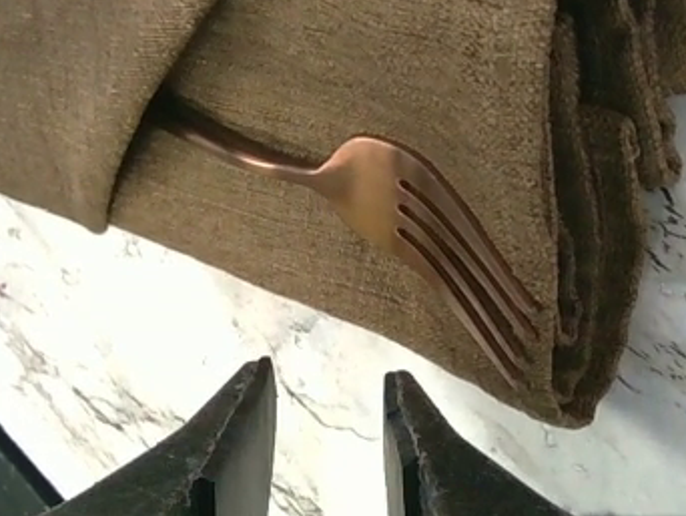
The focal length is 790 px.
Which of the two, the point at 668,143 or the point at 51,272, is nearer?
the point at 668,143

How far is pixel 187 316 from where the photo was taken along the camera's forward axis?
243 millimetres

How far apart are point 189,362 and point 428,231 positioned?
13.1cm

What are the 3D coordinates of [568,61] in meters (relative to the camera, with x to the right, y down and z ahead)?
(0.034, -0.030, 0.119)

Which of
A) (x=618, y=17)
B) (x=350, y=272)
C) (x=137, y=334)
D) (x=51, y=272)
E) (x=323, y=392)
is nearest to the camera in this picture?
(x=618, y=17)

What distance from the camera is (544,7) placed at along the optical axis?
0.108m

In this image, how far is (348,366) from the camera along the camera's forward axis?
0.204 metres

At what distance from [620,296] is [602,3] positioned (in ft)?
0.174

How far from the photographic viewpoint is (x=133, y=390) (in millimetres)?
276

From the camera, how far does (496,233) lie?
0.132 m

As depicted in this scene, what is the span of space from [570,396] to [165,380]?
15.5 cm

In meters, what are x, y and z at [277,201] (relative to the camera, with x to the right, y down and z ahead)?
(-0.014, -0.012, 0.173)

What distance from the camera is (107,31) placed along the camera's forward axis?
0.181m

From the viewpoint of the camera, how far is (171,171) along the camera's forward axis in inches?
7.60

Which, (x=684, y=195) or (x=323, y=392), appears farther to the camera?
(x=323, y=392)

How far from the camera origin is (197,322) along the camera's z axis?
0.791 feet

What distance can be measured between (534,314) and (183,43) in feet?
0.299

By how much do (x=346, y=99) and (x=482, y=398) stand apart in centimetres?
7.6

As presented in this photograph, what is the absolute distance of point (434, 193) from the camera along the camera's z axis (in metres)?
0.139

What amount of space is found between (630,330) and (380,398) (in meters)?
0.071

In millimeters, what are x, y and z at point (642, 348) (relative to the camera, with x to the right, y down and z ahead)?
(58, 18, 151)

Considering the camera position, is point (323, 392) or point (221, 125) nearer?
point (221, 125)

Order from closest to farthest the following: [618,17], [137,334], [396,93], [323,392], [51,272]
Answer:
[618,17] → [396,93] → [323,392] → [137,334] → [51,272]
